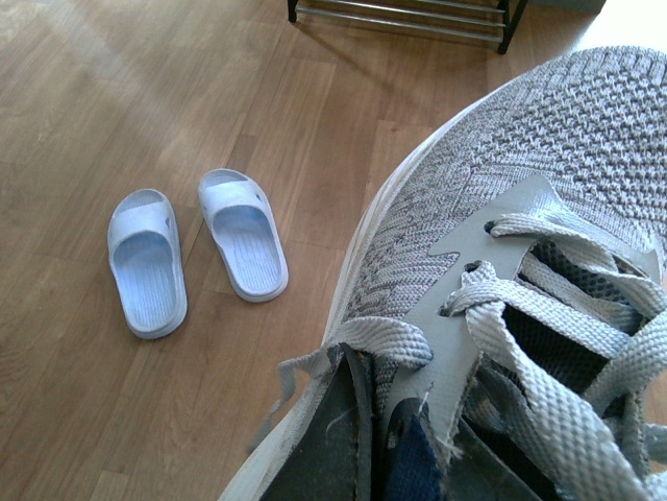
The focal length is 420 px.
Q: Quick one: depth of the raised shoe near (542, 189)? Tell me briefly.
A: The camera is 10.8 cm from the raised shoe near (542, 189).
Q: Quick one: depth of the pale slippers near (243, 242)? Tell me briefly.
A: The camera is 62.8 cm from the pale slippers near (243, 242).
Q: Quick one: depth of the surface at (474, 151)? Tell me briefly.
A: The camera is 12.4 cm from the surface at (474, 151).
